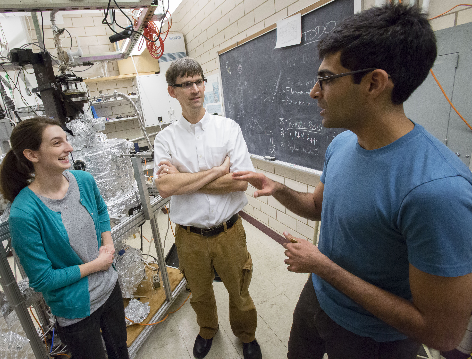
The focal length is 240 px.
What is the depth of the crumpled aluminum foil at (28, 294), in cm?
111.8
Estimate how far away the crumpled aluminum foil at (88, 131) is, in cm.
154.9
